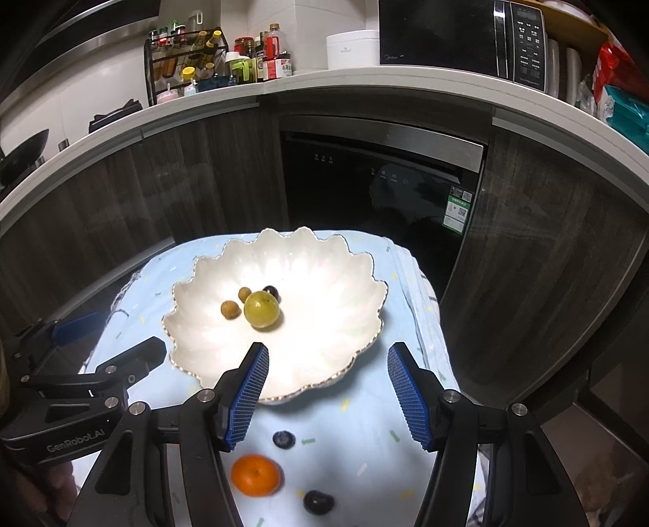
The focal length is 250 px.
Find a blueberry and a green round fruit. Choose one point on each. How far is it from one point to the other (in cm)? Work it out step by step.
Blueberry: at (284, 440), depth: about 21.2 cm
Green round fruit: at (260, 308), depth: about 30.5 cm
Gap in the image plane: about 13.2 cm
Depth gap = 30.5 - 21.2 = 9.3 cm
Total distance = sqrt(gap in the image plane^2 + depth gap^2) = sqrt(13.2^2 + 9.3^2) = 16.1 cm
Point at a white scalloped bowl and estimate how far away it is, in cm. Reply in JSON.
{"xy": [332, 299], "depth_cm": 35.8}
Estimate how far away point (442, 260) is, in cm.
48.0
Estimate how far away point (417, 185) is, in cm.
43.8
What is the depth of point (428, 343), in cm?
29.7
